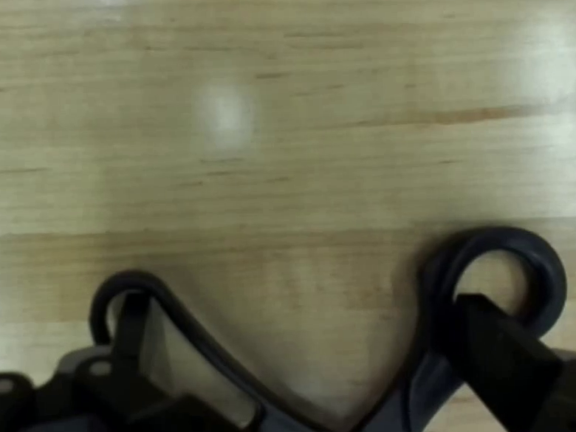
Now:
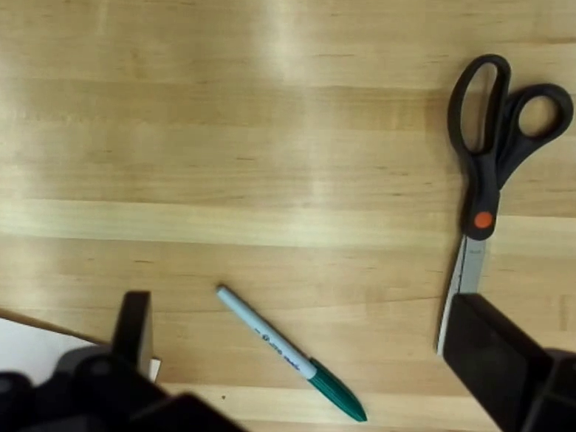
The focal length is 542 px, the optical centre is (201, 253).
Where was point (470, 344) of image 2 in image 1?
on the gripper
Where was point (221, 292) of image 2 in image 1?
out of view
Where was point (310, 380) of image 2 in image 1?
out of view
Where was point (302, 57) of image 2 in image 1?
out of view
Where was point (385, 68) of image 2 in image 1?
[112, 187]
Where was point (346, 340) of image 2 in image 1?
out of view
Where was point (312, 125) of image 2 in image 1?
out of view
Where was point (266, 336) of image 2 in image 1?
out of view
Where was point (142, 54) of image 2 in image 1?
out of view
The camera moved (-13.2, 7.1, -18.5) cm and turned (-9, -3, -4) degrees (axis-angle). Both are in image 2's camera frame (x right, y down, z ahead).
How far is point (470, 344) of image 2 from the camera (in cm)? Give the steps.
Same point in image 1: it moves with the camera, so can't triangulate
Depth by eye ≈ 14.7 cm
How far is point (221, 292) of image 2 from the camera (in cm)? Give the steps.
Same point in image 1: out of view, so can't triangulate
Depth by eye ≈ 37.3 cm
